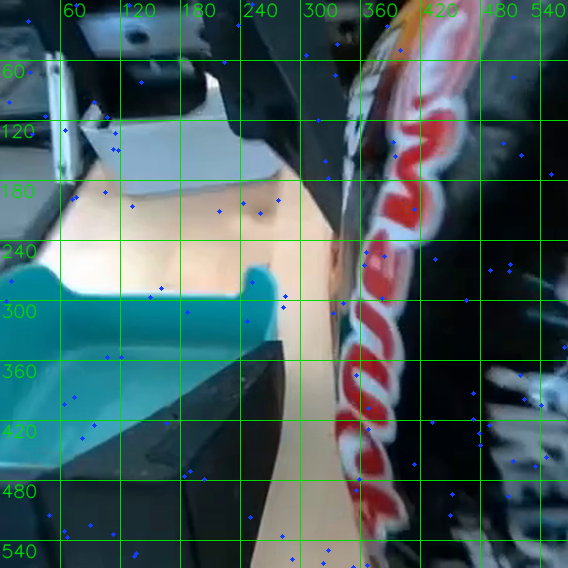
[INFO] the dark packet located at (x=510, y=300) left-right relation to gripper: Right.
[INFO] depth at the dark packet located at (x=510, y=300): 6.6 cm.
